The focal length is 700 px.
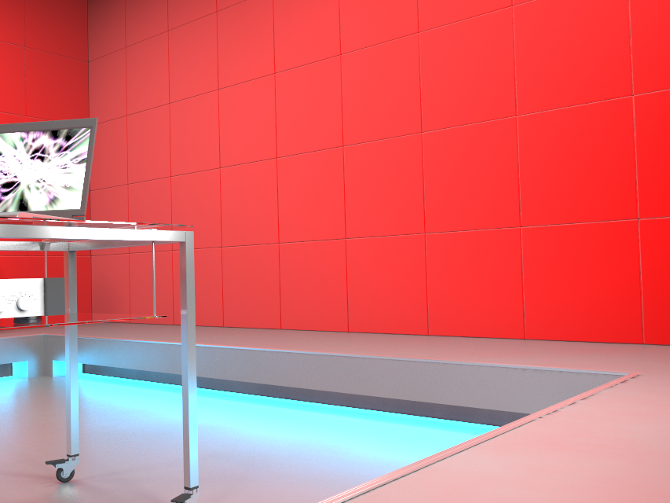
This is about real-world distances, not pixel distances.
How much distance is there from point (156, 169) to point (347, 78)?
172 cm

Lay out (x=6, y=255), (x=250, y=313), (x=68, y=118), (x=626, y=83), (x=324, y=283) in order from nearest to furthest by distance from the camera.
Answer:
(x=626, y=83) → (x=324, y=283) → (x=250, y=313) → (x=6, y=255) → (x=68, y=118)

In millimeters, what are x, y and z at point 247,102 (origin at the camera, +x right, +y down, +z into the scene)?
(-536, -907, 4242)

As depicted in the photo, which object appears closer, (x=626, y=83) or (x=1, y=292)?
(x=1, y=292)

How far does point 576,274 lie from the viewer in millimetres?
2944

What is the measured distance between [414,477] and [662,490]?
35 cm

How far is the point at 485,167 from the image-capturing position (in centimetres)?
322

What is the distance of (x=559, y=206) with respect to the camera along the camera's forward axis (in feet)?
9.82

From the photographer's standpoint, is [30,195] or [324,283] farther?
[324,283]

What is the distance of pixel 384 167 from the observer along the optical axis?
358 cm

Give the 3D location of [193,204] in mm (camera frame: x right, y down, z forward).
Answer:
(-925, -306, 4557)

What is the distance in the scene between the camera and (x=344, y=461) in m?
2.10

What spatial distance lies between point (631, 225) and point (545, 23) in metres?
0.96

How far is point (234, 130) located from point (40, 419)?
2.12 m

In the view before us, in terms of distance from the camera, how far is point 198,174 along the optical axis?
4.53m

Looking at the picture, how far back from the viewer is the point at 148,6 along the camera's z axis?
4.89 metres

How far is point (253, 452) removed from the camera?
2.24 metres

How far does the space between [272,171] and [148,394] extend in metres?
1.46

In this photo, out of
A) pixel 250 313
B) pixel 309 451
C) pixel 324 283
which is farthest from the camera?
pixel 250 313

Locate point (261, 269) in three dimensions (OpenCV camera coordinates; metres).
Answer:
(-0.43, 0.11, 4.15)

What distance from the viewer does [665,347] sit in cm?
265

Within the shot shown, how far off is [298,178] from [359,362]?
1.57 metres

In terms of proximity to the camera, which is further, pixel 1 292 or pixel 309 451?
pixel 309 451
